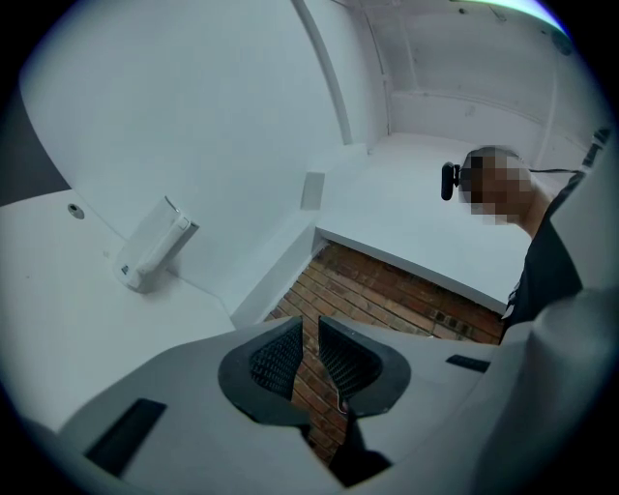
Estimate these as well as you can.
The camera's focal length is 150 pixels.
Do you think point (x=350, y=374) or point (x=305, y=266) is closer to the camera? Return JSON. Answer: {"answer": "point (x=350, y=374)"}
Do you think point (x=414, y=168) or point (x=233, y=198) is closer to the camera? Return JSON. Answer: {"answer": "point (x=233, y=198)"}
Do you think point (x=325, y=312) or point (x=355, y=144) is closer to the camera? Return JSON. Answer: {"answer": "point (x=325, y=312)"}
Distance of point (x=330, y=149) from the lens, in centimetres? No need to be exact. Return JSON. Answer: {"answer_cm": 90}
